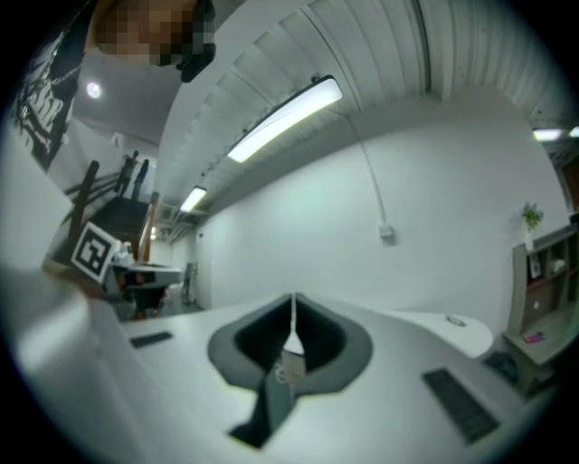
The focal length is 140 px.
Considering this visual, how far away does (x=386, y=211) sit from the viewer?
877mm

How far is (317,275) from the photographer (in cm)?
114.5

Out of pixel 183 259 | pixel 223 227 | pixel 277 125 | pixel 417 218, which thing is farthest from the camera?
pixel 183 259

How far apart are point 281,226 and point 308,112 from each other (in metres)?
1.09

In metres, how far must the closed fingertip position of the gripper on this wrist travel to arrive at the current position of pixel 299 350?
0.63

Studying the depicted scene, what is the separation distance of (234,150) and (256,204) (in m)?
0.80

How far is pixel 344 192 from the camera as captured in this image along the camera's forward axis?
1107 millimetres

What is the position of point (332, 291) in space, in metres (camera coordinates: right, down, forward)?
(0.335, 0.512, 1.035)

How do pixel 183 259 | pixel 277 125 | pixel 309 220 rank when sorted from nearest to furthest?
pixel 277 125 → pixel 309 220 → pixel 183 259

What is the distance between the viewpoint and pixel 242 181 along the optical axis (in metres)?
2.24

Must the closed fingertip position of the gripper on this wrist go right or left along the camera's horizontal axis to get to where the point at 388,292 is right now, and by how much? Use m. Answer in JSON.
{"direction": "right", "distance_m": 0.681}

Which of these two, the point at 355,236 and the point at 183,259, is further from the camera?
the point at 183,259

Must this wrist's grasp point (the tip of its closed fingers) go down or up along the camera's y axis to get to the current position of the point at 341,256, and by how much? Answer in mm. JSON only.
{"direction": "down", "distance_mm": 171}

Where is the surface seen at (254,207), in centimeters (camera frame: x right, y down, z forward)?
(-52.3, -31.0, 187.7)

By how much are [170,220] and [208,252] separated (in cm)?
208.7

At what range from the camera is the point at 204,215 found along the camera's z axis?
11.011 ft

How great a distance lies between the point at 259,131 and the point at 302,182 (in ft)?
2.16

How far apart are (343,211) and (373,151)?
598mm

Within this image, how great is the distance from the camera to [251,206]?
1.94 meters

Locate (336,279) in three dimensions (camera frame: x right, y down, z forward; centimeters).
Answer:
(36.1, 41.0, 103.7)

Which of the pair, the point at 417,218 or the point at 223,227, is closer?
the point at 417,218

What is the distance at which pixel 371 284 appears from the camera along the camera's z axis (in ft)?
2.84

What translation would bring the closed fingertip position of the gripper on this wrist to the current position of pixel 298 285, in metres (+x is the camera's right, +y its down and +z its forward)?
(0.069, 0.492, 1.138)

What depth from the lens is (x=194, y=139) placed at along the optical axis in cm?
130.4

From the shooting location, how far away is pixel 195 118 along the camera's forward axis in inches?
40.81

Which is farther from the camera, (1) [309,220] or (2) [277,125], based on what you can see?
(1) [309,220]

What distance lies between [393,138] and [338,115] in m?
0.62
